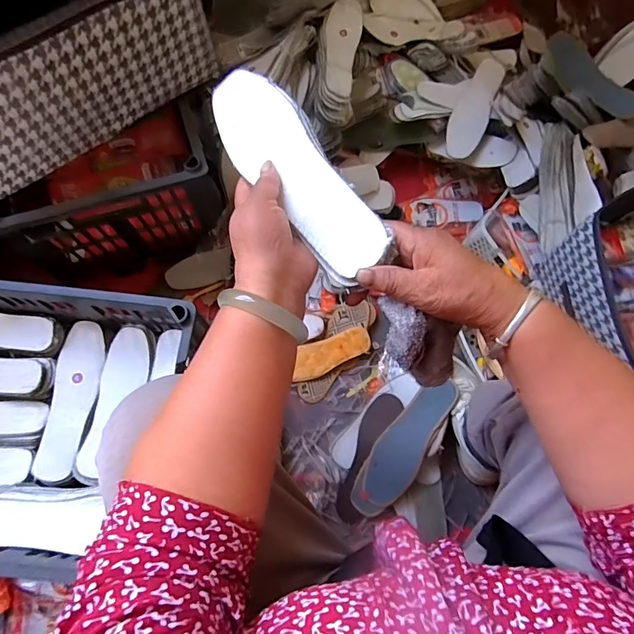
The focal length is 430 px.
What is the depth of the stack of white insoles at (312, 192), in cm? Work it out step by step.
Edge pixels: (222, 79), (380, 264)
Actual size ≈ 21.6 cm
Size in pixels = sqrt((380 - 222)^2 + (264 - 79)^2) = 243 px
Distance = focal length * actual size / size in pixels = 430 * 21.6 / 243 = 38.2 cm
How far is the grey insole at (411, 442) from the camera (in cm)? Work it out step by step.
Edge pixels: (447, 381), (370, 517)
Actual size ≈ 27.8 cm
Size in pixels = sqrt((447 - 370)^2 + (517 - 381)^2) = 156 px
Distance = focal length * actual size / size in pixels = 430 * 27.8 / 156 = 76.6 cm
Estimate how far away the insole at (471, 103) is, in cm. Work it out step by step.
Edge pixels: (490, 58), (455, 159)
Actual size ≈ 21.3 cm
Size in pixels = sqrt((490 - 455)^2 + (159 - 58)^2) = 107 px
Distance = focal length * actual size / size in pixels = 430 * 21.3 / 107 = 85.6 cm
